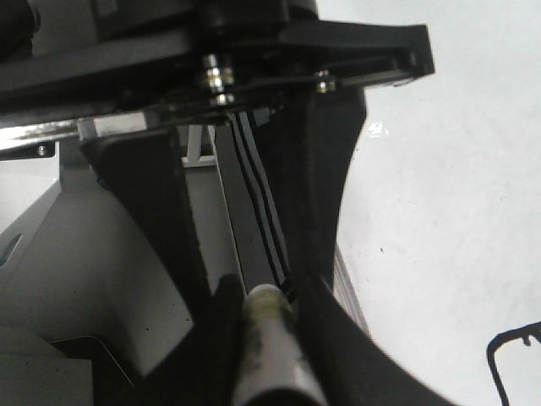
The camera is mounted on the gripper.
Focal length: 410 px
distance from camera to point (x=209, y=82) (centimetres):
10.4
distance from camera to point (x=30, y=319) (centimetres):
109.6
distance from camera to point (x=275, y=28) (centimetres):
10.4
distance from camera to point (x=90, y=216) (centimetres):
128.9
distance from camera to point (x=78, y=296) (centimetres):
116.4
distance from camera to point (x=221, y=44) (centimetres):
10.1
